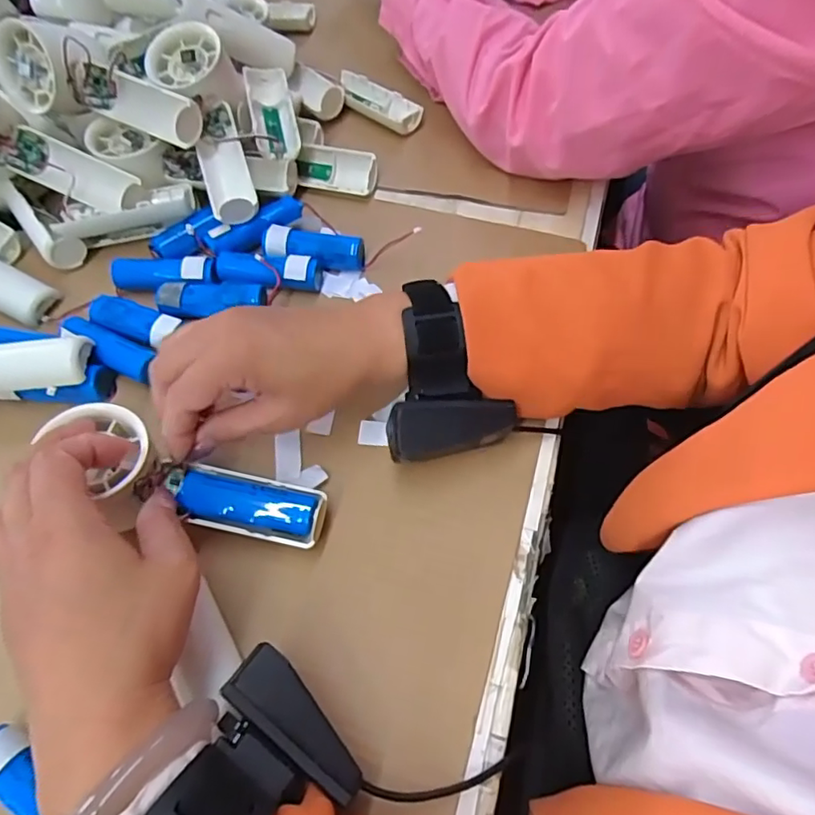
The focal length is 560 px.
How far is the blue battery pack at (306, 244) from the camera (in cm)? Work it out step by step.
Edge pixels: (261, 241), (364, 256)
Real size ~ 7.6 cm
Apparent size = sqrt((364 - 261)**2 + (256 - 241)**2) = 104 px
Distance from the camera = focal length * real size / apparent size = 560 * 7.6 / 104 = 40.9 cm
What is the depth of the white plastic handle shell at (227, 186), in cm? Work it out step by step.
Edge pixels: (209, 137), (236, 224)
Real size ~ 6.7 cm
Apparent size = sqrt((236 - 209)**2 + (224 - 137)**2) = 91 px
Distance from the camera = focal length * real size / apparent size = 560 * 6.7 / 91 = 41.2 cm
